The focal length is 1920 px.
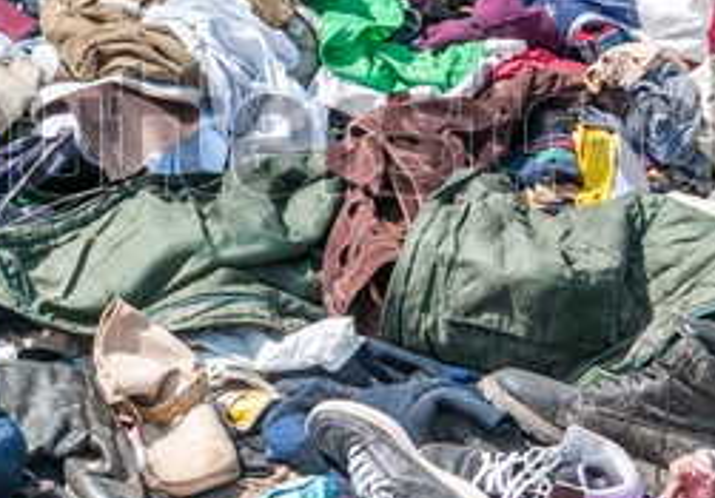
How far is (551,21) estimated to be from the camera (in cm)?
572

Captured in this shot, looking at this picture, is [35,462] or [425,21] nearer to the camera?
[35,462]

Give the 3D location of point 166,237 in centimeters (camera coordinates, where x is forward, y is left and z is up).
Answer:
(464, 46, 3)

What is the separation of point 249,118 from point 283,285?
25.8 inches

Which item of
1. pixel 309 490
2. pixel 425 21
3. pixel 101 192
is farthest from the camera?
pixel 425 21

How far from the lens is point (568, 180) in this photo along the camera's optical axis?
514 cm

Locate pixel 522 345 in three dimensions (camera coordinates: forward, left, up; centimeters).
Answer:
(447, -38, -22)

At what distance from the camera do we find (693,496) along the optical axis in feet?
13.3

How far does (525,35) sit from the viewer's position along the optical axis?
5.66 meters

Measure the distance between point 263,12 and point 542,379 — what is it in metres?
1.65

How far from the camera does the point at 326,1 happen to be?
5.80 metres

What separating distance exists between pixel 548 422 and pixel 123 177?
4.46ft

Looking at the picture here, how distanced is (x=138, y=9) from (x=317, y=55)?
555 mm

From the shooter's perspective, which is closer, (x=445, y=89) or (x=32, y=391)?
(x=32, y=391)

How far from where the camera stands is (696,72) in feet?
17.9

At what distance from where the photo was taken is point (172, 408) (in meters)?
4.20

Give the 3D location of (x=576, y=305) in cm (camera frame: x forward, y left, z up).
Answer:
(445, -51, -13)

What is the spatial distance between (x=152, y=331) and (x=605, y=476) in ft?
3.48

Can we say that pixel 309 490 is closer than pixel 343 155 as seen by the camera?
Yes

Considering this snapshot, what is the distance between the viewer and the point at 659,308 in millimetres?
4536

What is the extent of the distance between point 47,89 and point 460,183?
116 cm

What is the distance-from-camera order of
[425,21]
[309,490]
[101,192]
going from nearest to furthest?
[309,490] → [101,192] → [425,21]

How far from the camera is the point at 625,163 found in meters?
5.09
